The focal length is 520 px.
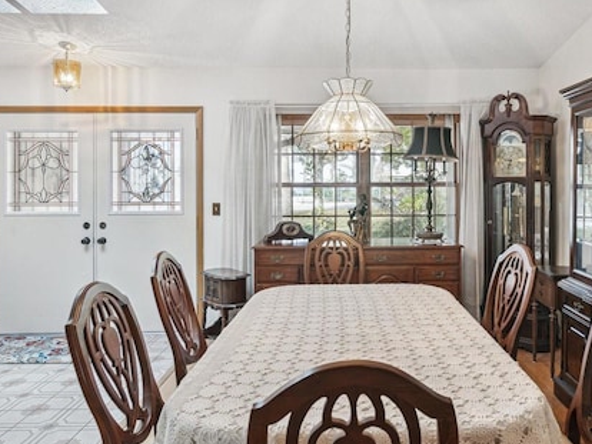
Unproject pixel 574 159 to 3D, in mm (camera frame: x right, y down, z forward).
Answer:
(1672, -375, 2939)

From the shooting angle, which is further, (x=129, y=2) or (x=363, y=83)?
(x=129, y=2)

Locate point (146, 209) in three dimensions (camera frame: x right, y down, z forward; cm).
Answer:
(-130, -13, 478)

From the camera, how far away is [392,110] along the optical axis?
446cm

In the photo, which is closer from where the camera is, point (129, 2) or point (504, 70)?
point (129, 2)

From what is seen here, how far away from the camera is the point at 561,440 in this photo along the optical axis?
1510 mm

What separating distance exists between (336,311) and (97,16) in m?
2.80

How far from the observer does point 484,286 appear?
4.30 metres

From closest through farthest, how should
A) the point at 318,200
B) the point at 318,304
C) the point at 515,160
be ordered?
1. the point at 318,304
2. the point at 515,160
3. the point at 318,200

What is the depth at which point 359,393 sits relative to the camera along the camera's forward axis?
101cm

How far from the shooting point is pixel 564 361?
3.08 meters

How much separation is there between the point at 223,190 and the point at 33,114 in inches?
70.9

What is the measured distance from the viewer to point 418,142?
3913mm

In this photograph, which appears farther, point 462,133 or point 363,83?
point 462,133

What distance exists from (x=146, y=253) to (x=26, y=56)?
1.91 meters

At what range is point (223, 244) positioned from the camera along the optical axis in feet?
15.0

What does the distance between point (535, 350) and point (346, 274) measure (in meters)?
1.56

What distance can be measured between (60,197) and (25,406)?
196 centimetres

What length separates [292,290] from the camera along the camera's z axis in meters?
2.90

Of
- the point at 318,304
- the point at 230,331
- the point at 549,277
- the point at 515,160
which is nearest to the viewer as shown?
the point at 230,331

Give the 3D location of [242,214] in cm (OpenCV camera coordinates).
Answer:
(-44, -7, 452)

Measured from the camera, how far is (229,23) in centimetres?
382

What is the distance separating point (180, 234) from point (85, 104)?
141 cm
